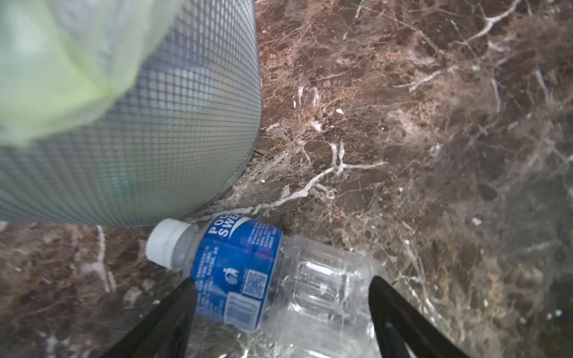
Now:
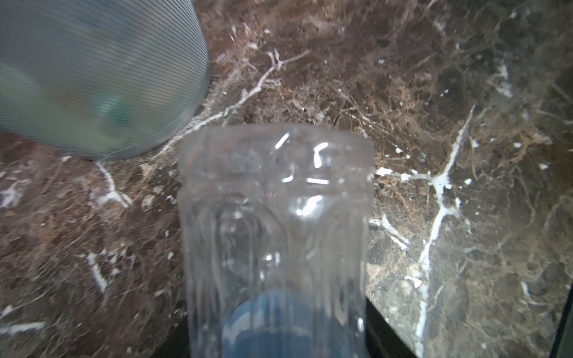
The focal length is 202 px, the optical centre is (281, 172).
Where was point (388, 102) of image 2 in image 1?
[468, 292]
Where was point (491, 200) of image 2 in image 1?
out of view
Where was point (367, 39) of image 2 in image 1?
[467, 177]
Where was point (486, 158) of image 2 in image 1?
out of view
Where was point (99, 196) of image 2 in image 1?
[84, 261]
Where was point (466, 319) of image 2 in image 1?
out of view
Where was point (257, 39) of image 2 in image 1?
[324, 118]
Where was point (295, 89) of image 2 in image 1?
[349, 213]
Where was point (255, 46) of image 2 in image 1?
[318, 128]
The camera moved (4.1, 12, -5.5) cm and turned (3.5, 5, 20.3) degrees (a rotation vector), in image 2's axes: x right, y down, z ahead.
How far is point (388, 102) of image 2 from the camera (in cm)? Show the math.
In image 1: (468, 292)
Lens distortion: small, but non-square pixels can throw off triangulation
Estimated depth ≈ 23.0 cm
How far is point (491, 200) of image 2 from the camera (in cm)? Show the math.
In image 1: out of view, so can't triangulate
Estimated depth ≈ 18.6 cm
